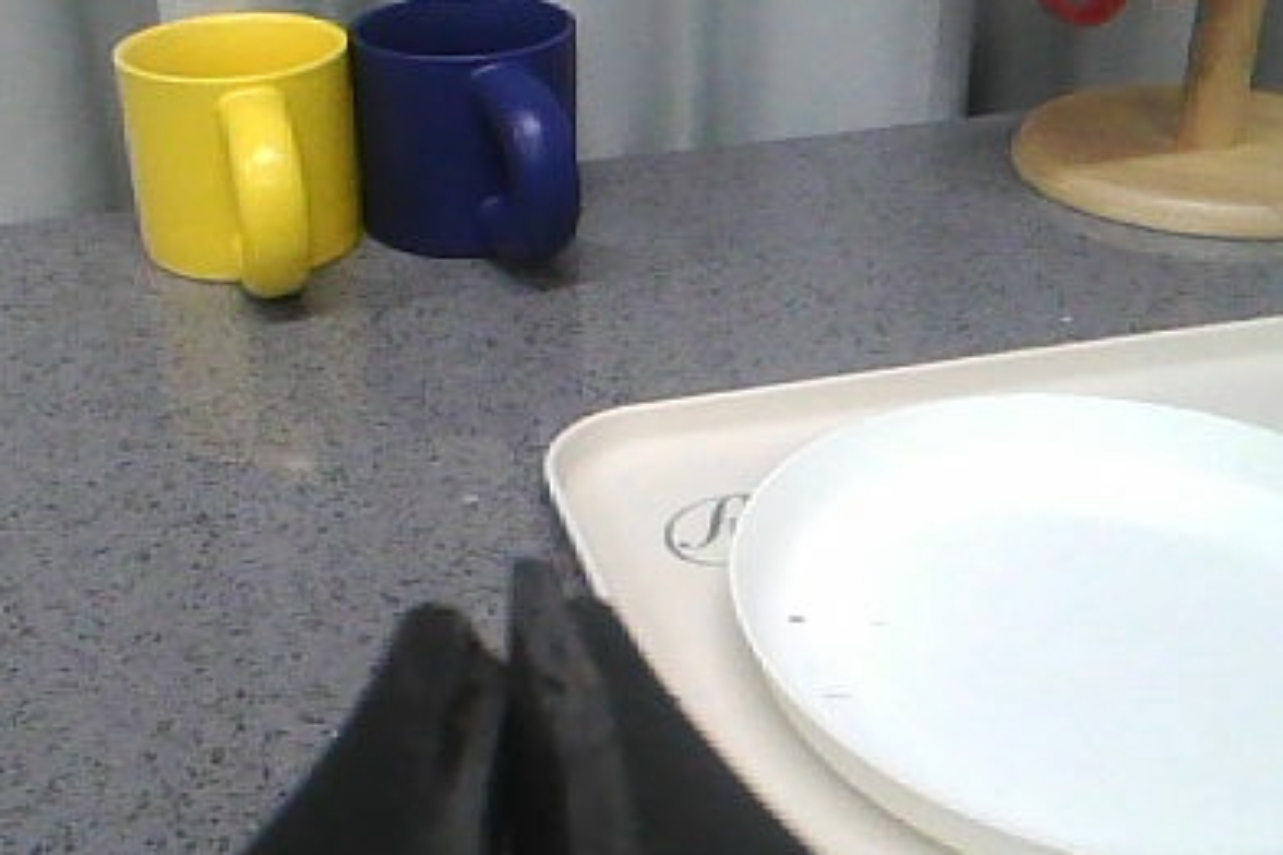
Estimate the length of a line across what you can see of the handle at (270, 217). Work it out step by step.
True size ~ 7.3 cm
Endpoints: (255, 91), (280, 296)
Size in the image = sqrt((280 - 255)**2 + (296 - 91)**2) = 207 px
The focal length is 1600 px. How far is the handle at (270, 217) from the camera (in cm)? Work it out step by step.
Depth = focal length * true size / size in the image = 1600 * 7.3 / 207 = 56.4 cm
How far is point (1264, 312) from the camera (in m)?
0.550
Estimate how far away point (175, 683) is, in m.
0.399
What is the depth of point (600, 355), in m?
0.546
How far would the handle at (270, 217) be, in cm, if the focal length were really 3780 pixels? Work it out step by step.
Depth = focal length * true size / size in the image = 3780 * 7.3 / 207 = 133.3 cm
